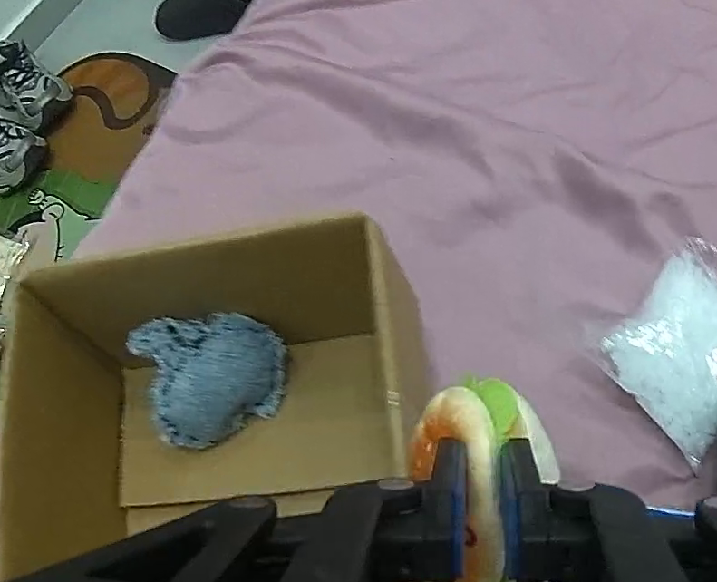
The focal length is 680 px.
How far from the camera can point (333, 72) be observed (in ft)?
1.231

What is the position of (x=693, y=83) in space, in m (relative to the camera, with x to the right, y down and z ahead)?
(0.190, -0.122, 0.342)

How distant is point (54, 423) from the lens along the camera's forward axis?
0.254 meters

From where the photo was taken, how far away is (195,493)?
284 millimetres

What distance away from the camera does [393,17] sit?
0.404m

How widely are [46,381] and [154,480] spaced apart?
0.069 m

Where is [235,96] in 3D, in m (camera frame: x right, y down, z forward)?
(-0.077, -0.115, 0.391)

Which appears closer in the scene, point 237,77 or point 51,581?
point 51,581

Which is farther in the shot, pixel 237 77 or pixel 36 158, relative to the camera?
pixel 36 158

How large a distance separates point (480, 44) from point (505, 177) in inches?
4.19

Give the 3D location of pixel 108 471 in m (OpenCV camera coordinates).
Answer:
(-0.117, 0.081, 0.287)

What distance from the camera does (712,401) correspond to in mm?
247

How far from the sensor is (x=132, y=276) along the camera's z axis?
9.80 inches

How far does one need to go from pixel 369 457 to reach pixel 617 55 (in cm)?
26.9

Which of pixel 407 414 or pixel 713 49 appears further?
pixel 713 49

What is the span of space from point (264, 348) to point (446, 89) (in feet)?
0.600

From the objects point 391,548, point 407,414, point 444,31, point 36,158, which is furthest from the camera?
point 36,158

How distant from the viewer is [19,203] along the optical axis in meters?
0.995

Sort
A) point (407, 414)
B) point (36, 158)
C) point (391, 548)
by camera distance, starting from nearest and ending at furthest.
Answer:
point (391, 548), point (407, 414), point (36, 158)

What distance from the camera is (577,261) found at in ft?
0.995

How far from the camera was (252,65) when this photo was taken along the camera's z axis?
0.397m

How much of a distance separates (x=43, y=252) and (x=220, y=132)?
686 millimetres

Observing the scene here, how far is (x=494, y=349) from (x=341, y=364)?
0.068m
